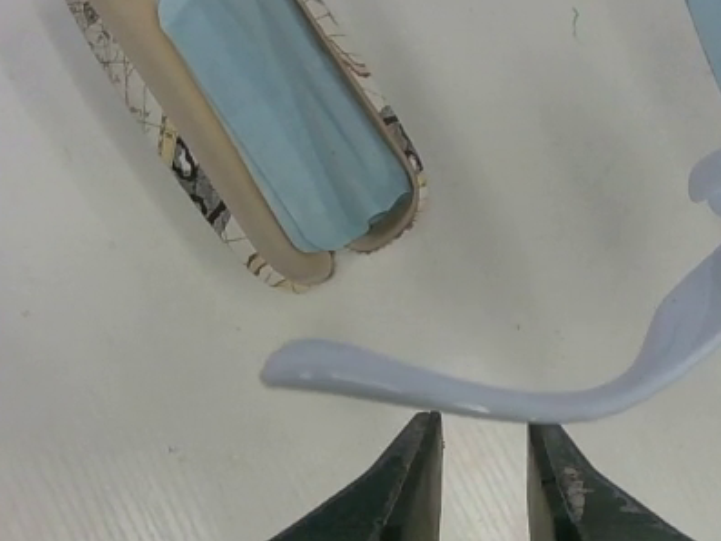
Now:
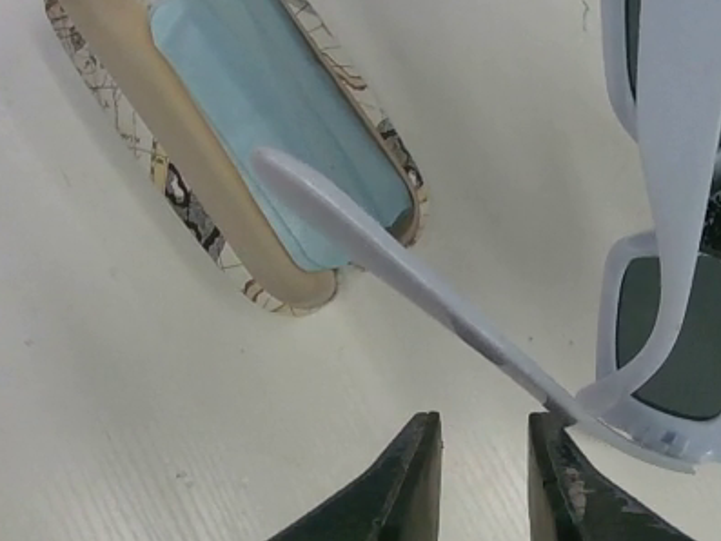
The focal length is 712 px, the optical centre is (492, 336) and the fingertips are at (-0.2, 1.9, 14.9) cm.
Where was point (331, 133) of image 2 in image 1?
[333, 118]
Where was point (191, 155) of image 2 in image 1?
[194, 133]
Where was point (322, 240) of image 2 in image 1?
[320, 222]
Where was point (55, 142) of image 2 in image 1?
[58, 116]
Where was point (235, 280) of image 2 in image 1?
[238, 253]
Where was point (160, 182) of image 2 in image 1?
[167, 156]
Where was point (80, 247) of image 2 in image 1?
[80, 219]
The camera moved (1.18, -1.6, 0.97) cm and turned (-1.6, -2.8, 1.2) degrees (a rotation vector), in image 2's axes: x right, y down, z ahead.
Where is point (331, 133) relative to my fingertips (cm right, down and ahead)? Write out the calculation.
Same point in image 1: (333, 118)
Lens distortion: small
Corrected for the turn = (333, 118) rotated by (1.6, 2.8, -1.2) degrees = (363, 101)
Parallax in x = 363 − 331 = 32 px
Pixels from centre = 363 − 492 = -129 px
Depth = (focal length × move right − pixels from centre × move ahead) ÷ parallax = (712 × 1.18 − (-129) × 0.97) ÷ 32 = (840.16 − (-125.13)) ÷ 32 = 965.29 ÷ 32 = 30.2 cm
Right of the camera = (x − centre x) × depth ÷ focal length = (331 − 492) × 30.2 ÷ 712 = -6.8 cm
Down from the camera = (y − centre y) × depth ÷ focal length = (133 − 336) × 30.2 ÷ 712 = -8.6 cm
From the fingertips = (right, down, depth) − fingertips = (-6.8, -8.6, 30.2) − (-0.2, 1.9, 14.9) = (-6.6, -10.5, 15.3) cm
Between the fingers? no
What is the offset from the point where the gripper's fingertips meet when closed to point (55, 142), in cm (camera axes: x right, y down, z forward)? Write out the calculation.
Same point in image 1: (58, 116)
Lens distortion: small
Corrected for the turn = (58, 116) rotated by (1.6, 2.8, -1.2) degrees = (96, 109)
Parallax in x = 96 − 55 = 41 px
Pixels from centre = 96 − 492 = -396 px
Depth = (focal length × move right − pixels from centre × move ahead) ÷ parallax = (712 × 1.18 − (-396) × 0.97) ÷ 41 = (840.16 − (-384.12)) ÷ 41 = 1224.28 ÷ 41 = 29.9 cm
Right of the camera ≈ -18.7 cm
Down from the camera ≈ -8.2 cm
From the fingertips = (right, down, depth) − fingertips = (-18.7, -8.2, 29.9) − (-0.2, 1.9, 14.9) = (-18.5, -10.1, 15.0) cm
Between the fingers? no
